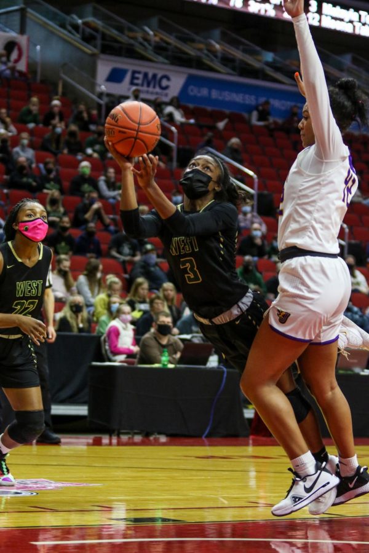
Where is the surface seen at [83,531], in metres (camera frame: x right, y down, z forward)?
(-0.40, 1.01, 3.55)

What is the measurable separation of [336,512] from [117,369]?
201 inches

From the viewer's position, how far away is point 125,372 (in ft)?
30.5

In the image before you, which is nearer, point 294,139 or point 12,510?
point 12,510

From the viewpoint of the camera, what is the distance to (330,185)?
3.86 meters

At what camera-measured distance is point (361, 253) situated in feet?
58.0

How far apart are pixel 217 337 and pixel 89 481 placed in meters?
1.73

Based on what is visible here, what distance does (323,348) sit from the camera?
13.1ft

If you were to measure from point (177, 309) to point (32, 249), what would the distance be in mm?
6950

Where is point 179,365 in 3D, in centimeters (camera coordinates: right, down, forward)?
(-6, 99, 1002)

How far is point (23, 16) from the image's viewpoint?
21.1m

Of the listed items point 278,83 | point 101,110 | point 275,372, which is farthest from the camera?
point 278,83

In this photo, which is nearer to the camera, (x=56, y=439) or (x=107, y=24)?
(x=56, y=439)

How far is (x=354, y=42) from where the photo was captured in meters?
26.7

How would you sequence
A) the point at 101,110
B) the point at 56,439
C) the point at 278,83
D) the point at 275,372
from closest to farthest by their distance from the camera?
the point at 275,372
the point at 56,439
the point at 101,110
the point at 278,83

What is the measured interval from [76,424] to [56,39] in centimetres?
1282

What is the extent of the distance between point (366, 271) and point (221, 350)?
12918mm

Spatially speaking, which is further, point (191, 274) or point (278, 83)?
point (278, 83)

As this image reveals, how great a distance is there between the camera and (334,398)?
4.04m

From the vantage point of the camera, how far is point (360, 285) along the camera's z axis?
15797mm

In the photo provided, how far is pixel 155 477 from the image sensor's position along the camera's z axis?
232 inches

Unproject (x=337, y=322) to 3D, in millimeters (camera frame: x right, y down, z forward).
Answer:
(678, 205, 3975)

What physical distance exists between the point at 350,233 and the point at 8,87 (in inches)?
298
